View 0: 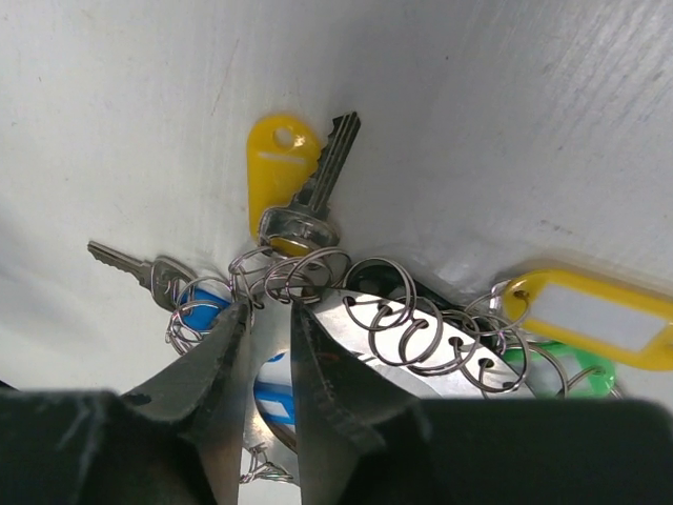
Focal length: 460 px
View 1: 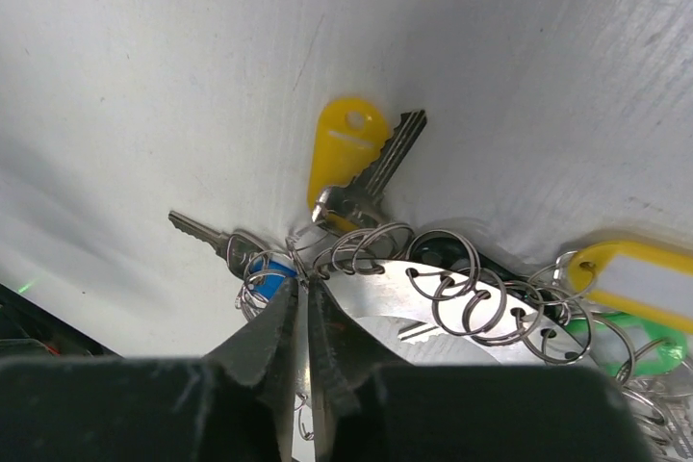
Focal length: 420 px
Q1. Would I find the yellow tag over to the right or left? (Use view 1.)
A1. right

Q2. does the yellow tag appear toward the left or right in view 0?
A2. right

